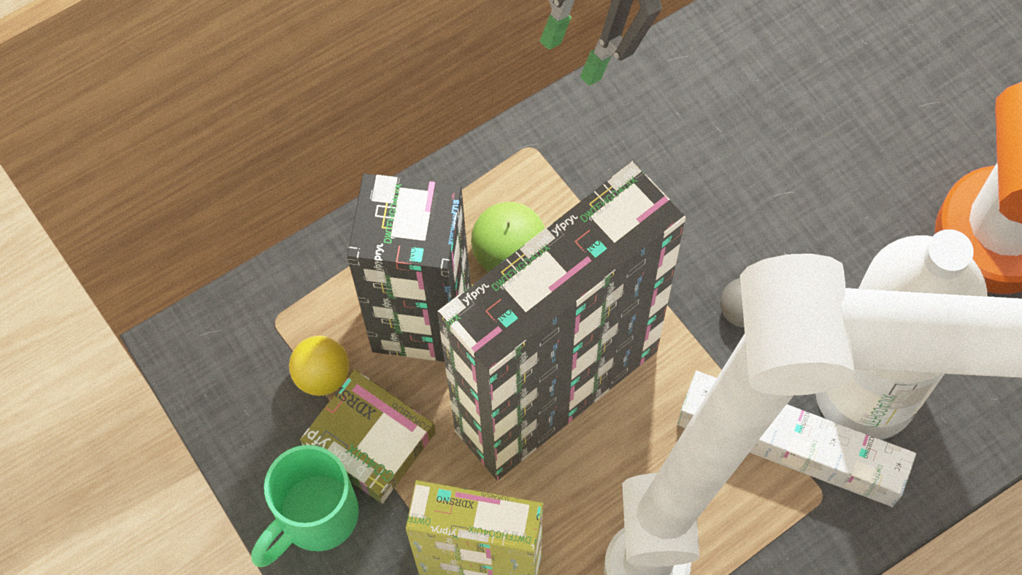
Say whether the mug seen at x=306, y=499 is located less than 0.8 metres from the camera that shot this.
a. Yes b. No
b
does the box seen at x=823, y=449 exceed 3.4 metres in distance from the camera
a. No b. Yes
a
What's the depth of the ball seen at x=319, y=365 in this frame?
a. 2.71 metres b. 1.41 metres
b
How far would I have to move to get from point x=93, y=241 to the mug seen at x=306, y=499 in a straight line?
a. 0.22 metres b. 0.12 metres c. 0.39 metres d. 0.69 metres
c
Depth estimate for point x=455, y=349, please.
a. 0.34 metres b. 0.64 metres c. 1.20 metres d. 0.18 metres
c
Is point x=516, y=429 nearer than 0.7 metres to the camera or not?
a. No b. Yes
a
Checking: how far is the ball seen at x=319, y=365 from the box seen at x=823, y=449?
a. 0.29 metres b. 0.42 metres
b
